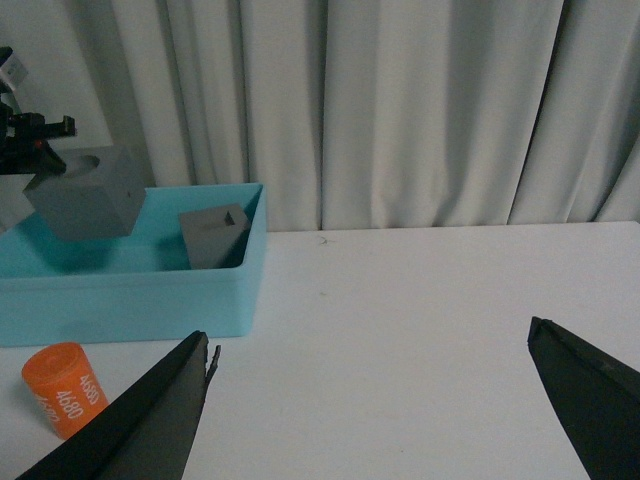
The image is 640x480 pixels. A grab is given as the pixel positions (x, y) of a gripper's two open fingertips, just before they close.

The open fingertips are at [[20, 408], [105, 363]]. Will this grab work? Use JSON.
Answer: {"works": true}

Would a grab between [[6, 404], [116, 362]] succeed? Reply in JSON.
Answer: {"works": true}

